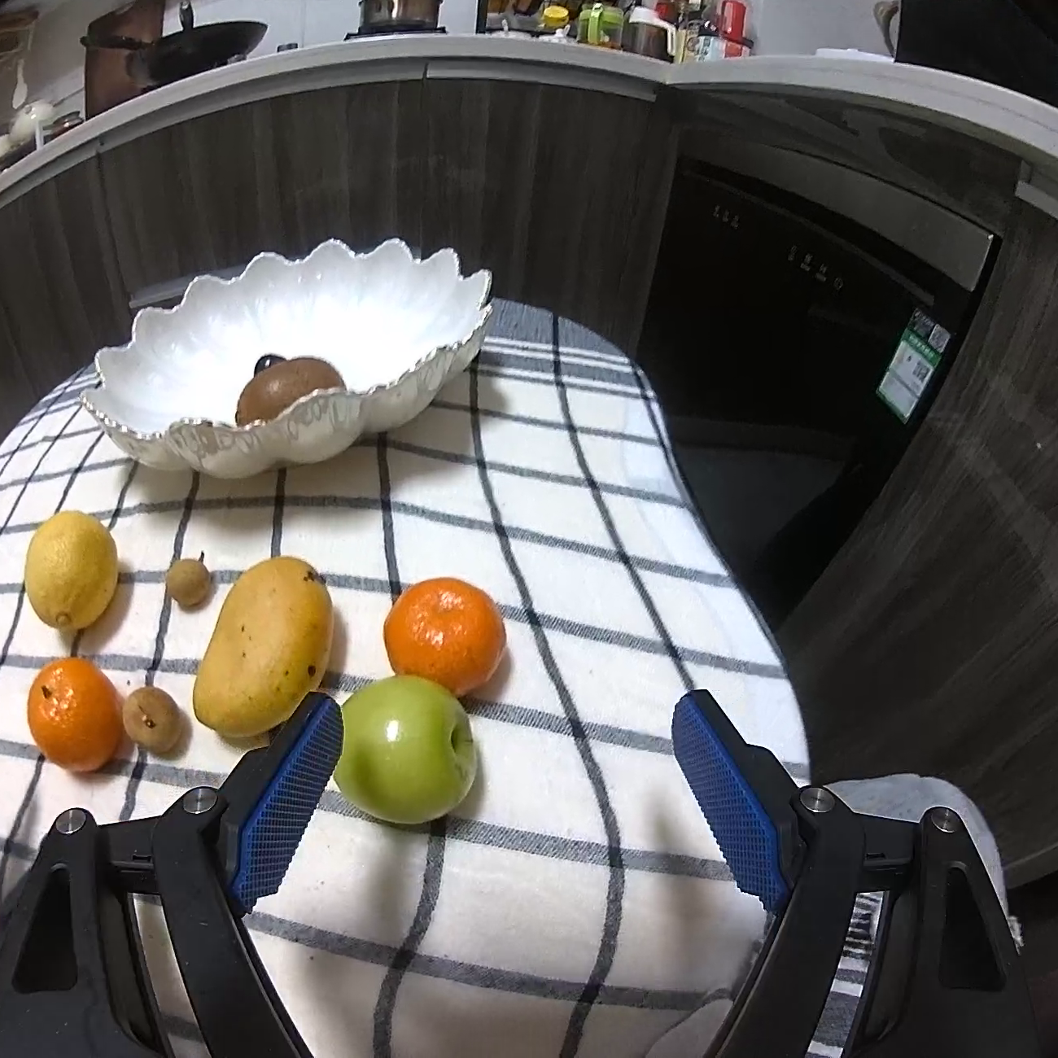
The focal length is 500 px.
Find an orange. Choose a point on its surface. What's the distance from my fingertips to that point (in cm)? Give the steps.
Where the fingertips would meet: at (510, 699), depth ≈ 12.9 cm
Orange: at (442, 630), depth ≈ 17.2 cm
Ahead = object depth − fingertip depth = 17.2 − 12.9 = 4.3 cm
Right of the fingertips ≈ -2.3 cm
Down from the fingertips ≈ -1.2 cm
Distance = √(ahead² + right² + down²) = √(4.3² + (-2.3)² + (-1.2)²) = 5.0 cm
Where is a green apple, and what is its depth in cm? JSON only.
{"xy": [406, 766], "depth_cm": 13.3}
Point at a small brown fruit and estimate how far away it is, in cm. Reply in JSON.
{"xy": [153, 718], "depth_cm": 14.9}
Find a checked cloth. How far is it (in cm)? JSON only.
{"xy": [573, 912], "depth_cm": 13.9}
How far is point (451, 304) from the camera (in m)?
0.329
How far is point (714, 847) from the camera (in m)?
0.154
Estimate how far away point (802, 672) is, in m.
0.447
